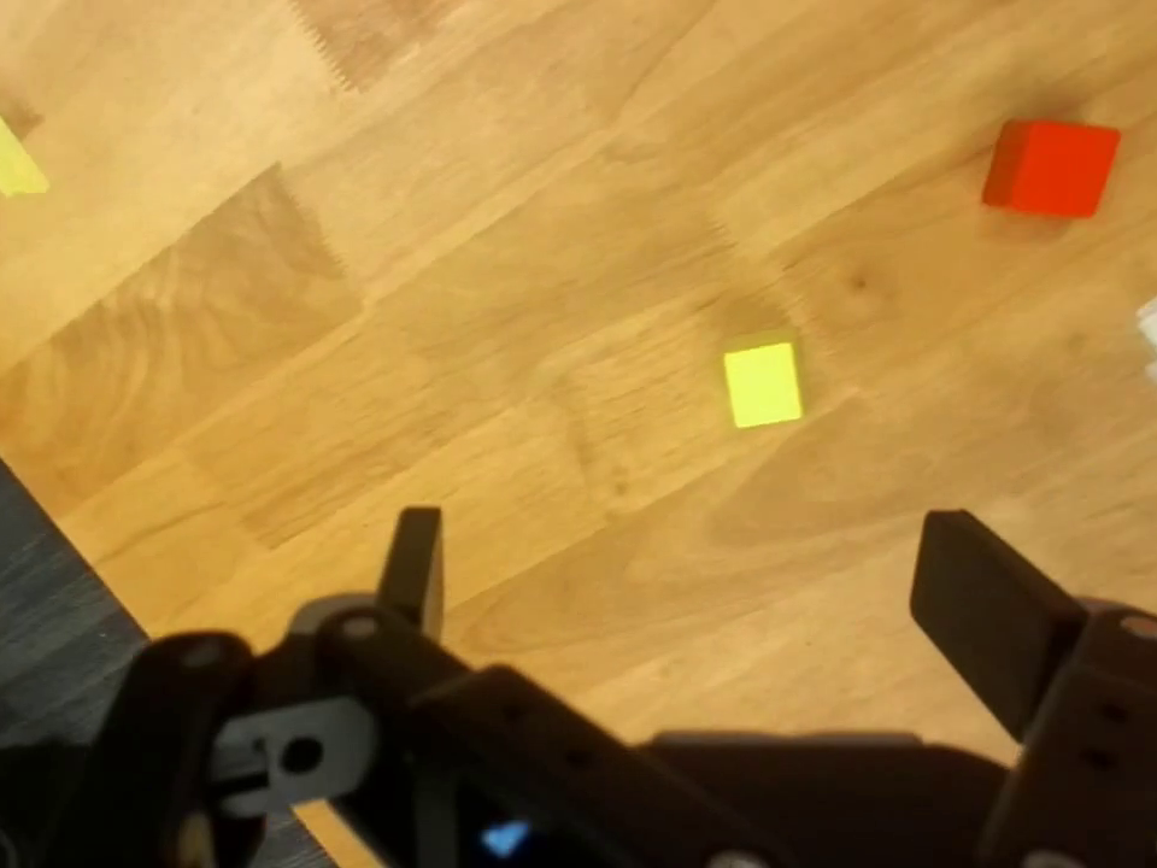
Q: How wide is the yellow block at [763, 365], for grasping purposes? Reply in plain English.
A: About 2.9 cm.
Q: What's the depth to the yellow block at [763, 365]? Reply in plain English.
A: Roughly 37.2 cm.
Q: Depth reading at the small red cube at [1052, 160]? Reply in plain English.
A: About 33.1 cm.
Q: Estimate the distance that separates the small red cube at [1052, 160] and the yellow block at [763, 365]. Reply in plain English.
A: 12.8 cm
